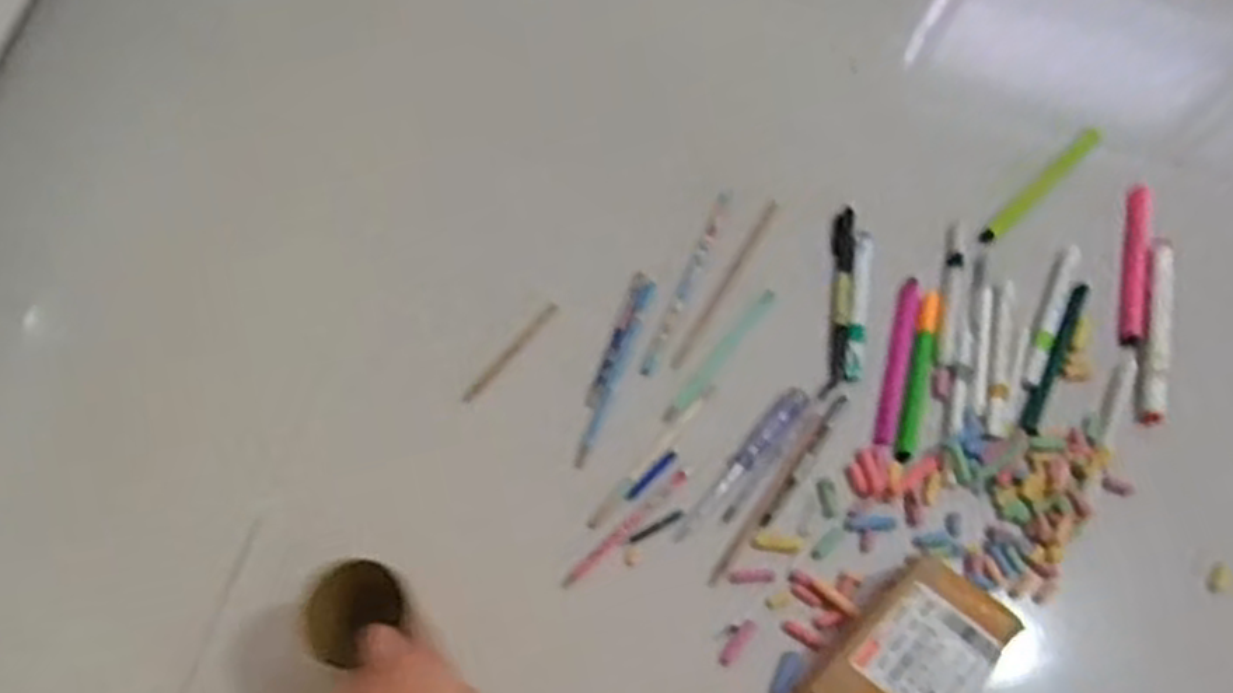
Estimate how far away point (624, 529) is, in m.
0.800
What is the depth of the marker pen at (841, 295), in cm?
84.8
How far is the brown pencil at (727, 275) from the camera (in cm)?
85.4
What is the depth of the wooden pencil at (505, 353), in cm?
84.4
